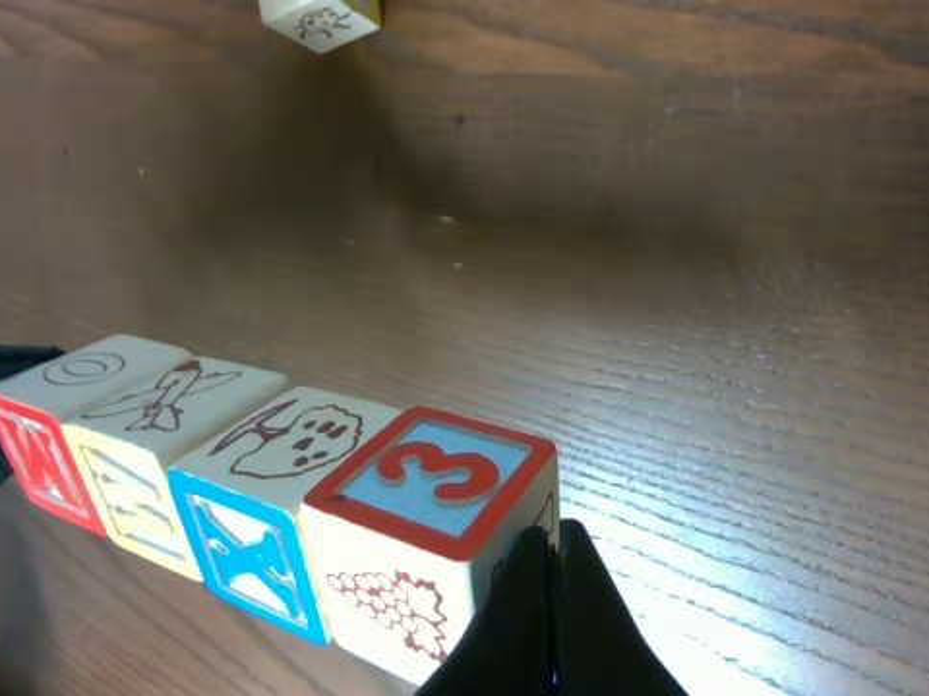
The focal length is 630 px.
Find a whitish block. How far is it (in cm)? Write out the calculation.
Position in the image: (51, 393)
Edges: (27, 494), (99, 342)
Size in pixels = √((99 − 27)² + (494 − 342)²) = 168 px
Physical size ≈ 3.6 cm
Distance from the camera = focal length × physical size ÷ size in pixels = 630 × 3.6 ÷ 168 = 13.5 cm
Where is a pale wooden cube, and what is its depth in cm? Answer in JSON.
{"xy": [417, 515], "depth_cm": 9.1}
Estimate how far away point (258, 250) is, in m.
0.265
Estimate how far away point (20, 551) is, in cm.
34.9
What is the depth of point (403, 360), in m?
0.236
